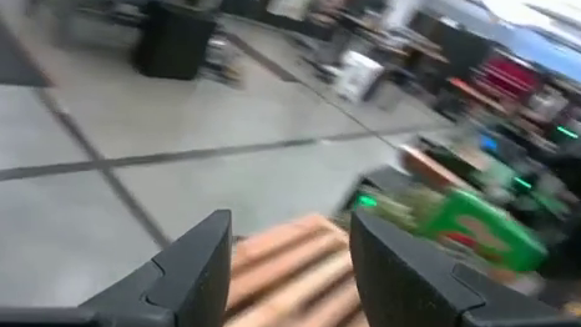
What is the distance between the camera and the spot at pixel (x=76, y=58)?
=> The range from the camera to the spot at pixel (x=76, y=58) is 286.6 cm.
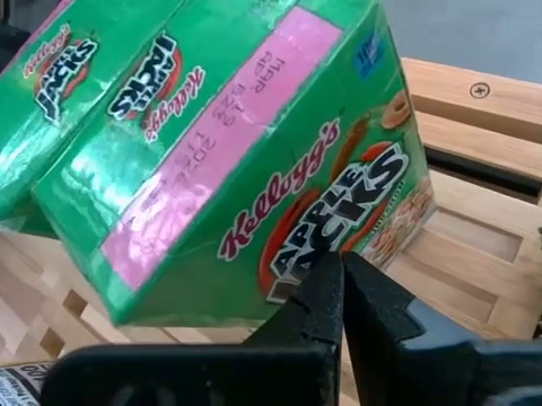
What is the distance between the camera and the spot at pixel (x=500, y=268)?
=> The range from the camera to the spot at pixel (x=500, y=268) is 14.1 cm.
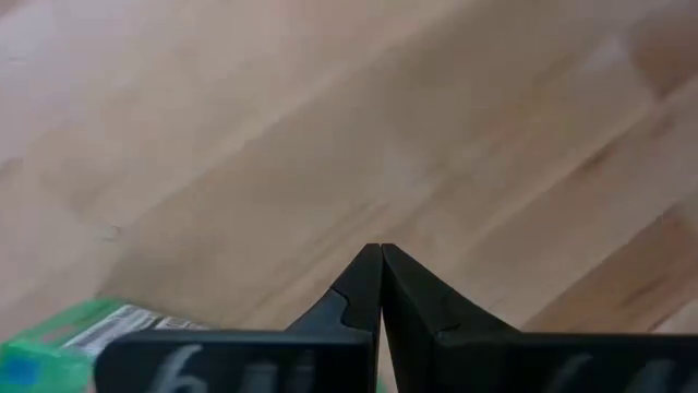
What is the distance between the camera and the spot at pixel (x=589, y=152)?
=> The range from the camera to the spot at pixel (x=589, y=152) is 16.0 cm.
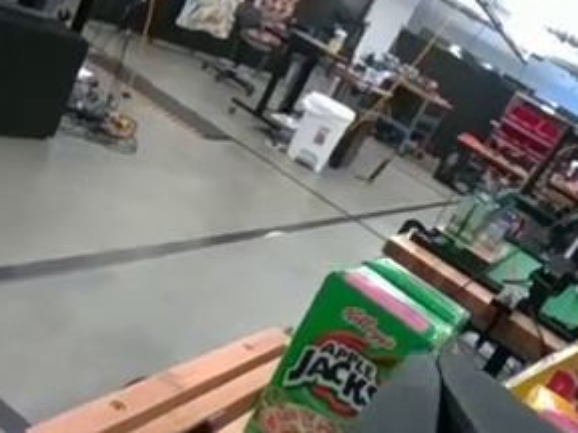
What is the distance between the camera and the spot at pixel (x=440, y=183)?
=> The range from the camera to the spot at pixel (x=440, y=183) is 575.6 cm.
